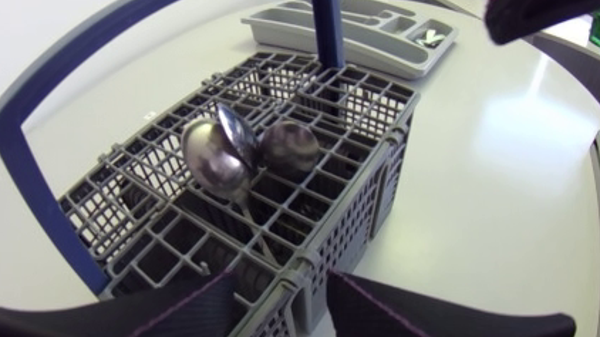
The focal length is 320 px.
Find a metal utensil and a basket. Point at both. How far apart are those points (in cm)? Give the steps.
Metal utensil: at (216, 167), depth ≈ 14.0 cm
Basket: at (162, 235), depth ≈ 14.6 cm
Gap across the image ≈ 4.2 cm
Depth gap = 14.6 - 14.0 = 0.6 cm
Straight-line distance = √(gap across the image² + depth gap²) = √(4.2² + 0.6²) = 4.2 cm
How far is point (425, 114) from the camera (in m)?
0.38
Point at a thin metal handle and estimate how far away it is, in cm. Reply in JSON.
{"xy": [144, 2], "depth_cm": 9.1}
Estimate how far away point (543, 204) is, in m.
0.27
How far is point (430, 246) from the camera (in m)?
0.26
